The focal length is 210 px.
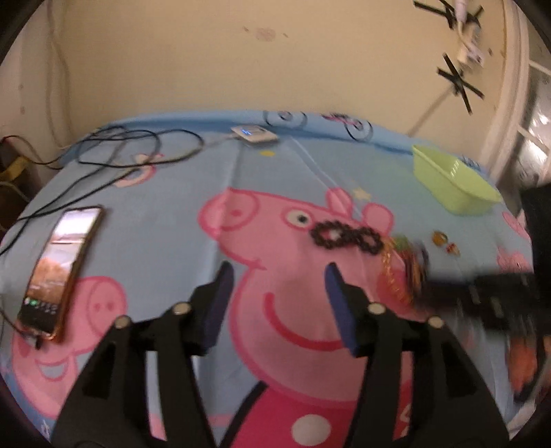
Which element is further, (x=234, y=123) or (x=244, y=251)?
(x=234, y=123)

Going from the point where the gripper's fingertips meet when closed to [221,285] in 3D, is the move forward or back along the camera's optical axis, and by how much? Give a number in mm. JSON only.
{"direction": "back", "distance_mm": 34}

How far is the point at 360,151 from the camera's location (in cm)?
38.1

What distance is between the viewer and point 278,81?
363 millimetres

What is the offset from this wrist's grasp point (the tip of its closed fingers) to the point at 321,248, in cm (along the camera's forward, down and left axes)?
(5.5, -1.0, -4.0)

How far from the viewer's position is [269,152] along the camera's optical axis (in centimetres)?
32.7

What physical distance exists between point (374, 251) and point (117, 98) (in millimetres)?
577

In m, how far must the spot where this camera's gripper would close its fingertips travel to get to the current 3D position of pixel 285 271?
0.034

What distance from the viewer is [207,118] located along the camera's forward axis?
377 mm

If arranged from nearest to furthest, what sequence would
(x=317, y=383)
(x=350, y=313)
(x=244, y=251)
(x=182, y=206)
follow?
1. (x=350, y=313)
2. (x=317, y=383)
3. (x=244, y=251)
4. (x=182, y=206)

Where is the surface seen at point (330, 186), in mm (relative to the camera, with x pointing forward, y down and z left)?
(264, -43, -69)

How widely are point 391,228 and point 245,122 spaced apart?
0.324m

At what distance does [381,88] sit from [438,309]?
450mm

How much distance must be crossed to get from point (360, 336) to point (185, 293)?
0.122 m

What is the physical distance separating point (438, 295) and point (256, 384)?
0.144 metres

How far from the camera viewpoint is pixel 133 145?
328 mm

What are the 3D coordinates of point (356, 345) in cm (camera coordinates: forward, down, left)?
(6.4, 4.6, -2.9)

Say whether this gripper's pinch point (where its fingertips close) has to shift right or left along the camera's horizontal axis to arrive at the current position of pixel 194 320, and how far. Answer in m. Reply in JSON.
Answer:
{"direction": "left", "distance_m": 0.032}

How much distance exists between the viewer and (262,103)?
15.43 inches

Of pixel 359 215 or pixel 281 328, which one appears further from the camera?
pixel 359 215

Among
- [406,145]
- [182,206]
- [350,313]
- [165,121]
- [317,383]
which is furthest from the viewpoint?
[406,145]

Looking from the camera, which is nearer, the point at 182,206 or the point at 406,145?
the point at 182,206

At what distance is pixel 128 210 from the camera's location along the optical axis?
0.197m

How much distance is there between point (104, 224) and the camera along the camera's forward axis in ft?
0.577

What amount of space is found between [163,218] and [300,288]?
14.8 centimetres

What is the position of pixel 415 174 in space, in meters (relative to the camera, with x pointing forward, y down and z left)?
(0.329, -0.084, -0.259)

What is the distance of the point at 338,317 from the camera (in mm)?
87
